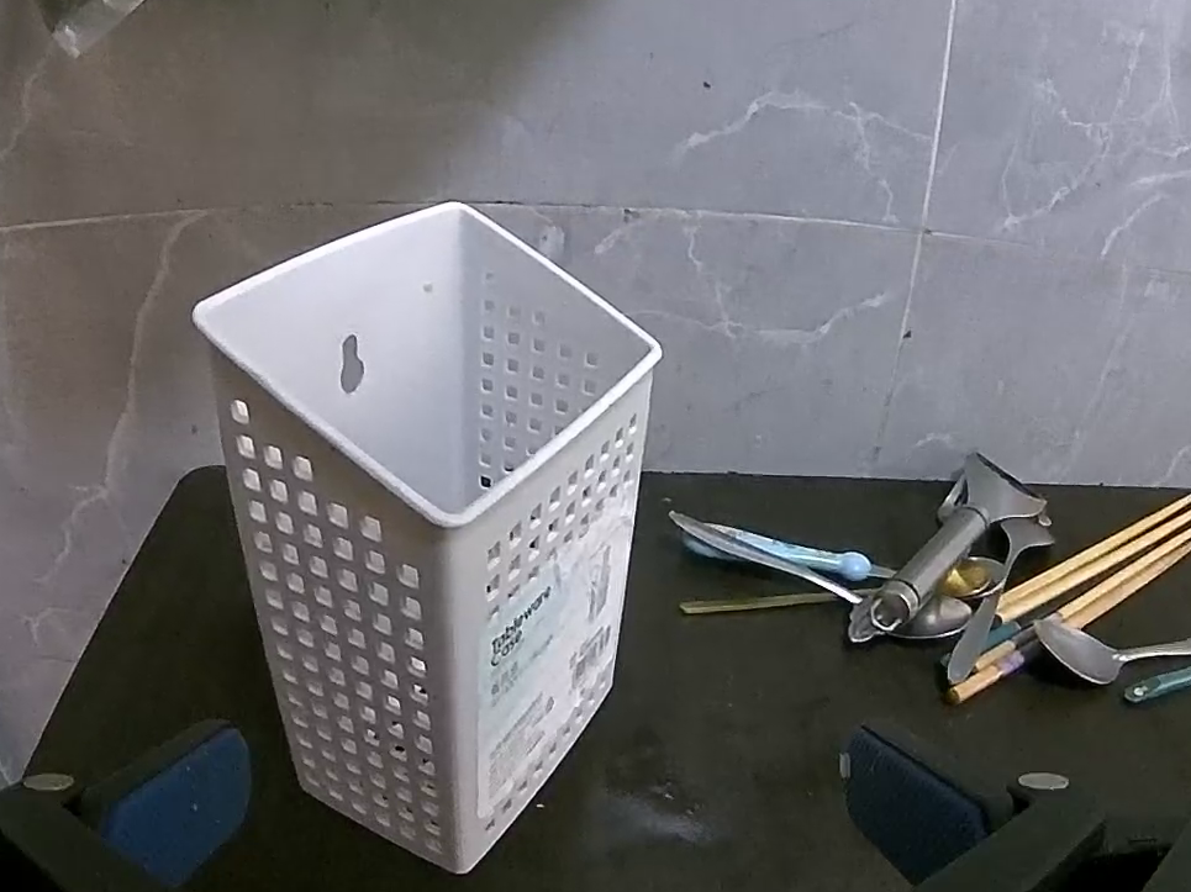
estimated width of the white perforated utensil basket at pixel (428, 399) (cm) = 12
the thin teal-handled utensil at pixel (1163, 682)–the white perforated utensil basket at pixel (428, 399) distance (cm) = 39
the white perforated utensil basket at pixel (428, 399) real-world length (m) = 0.20
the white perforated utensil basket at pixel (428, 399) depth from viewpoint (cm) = 30
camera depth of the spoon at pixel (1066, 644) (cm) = 37
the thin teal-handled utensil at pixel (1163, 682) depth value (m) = 0.37
